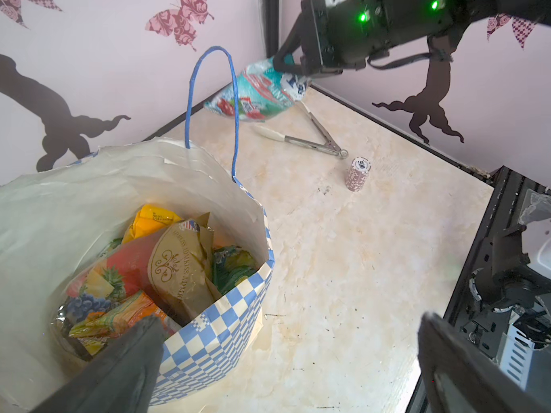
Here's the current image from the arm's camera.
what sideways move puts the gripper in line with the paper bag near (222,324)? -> Estimate: 5.6 centimeters left.
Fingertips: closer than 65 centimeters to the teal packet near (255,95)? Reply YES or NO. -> YES.
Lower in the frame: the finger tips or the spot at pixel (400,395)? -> In the frame, the spot at pixel (400,395) appears lower than the finger tips.
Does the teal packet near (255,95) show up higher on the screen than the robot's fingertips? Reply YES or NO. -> YES.
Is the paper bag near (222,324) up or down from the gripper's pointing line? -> Shift down.
